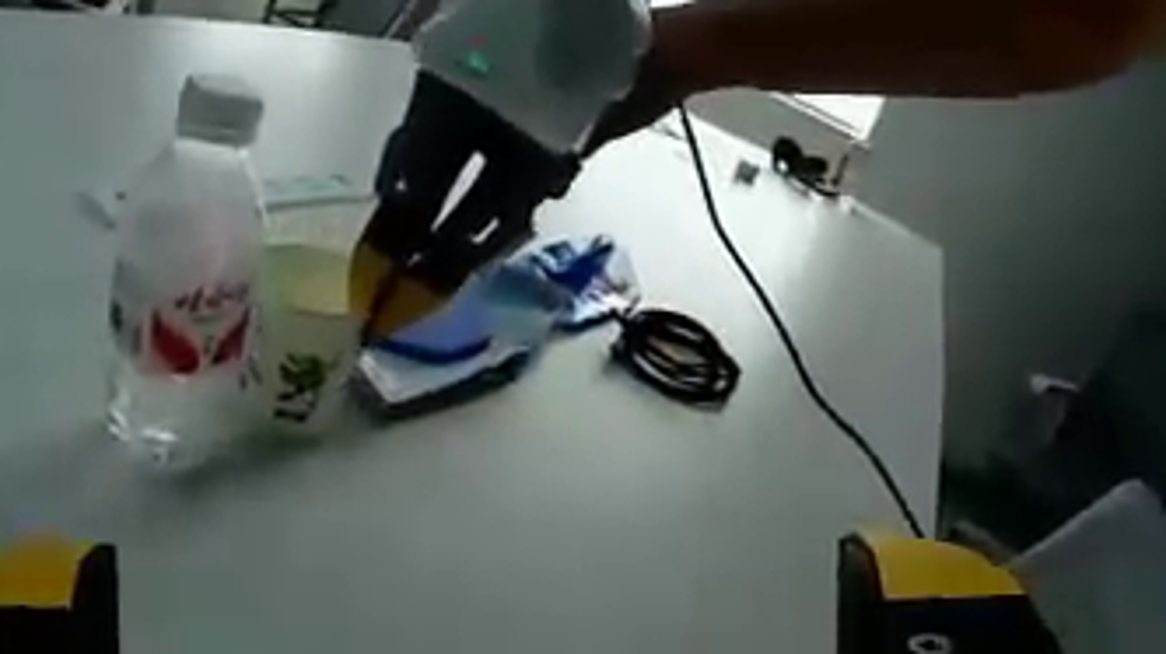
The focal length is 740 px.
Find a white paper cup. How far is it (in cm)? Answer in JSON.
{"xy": [306, 327], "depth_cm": 32.6}
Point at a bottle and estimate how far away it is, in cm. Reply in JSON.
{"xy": [190, 229], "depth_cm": 25.9}
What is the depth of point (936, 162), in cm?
207.5
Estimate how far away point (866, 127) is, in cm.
222.7
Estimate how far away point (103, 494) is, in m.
0.27
